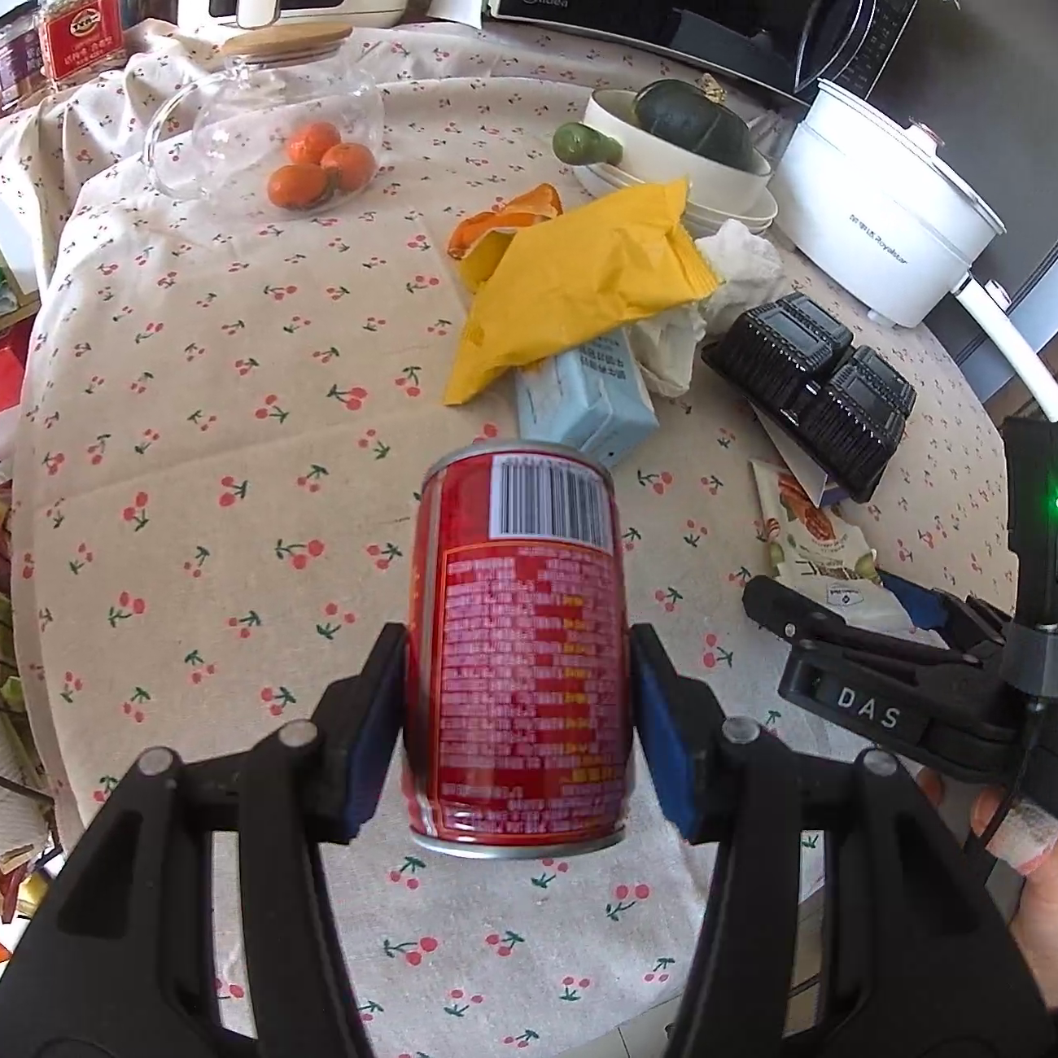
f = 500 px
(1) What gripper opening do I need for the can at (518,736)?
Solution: 4.5 cm.
